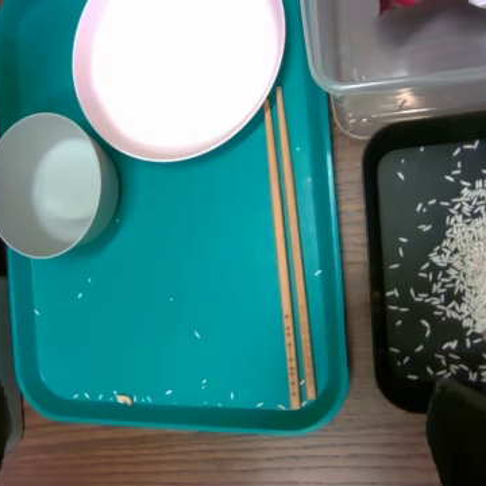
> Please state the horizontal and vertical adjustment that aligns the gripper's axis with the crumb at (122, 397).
Shift 8.5 cm to the left and 21.5 cm down.
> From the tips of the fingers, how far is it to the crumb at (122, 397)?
Estimated at 32.0 cm.
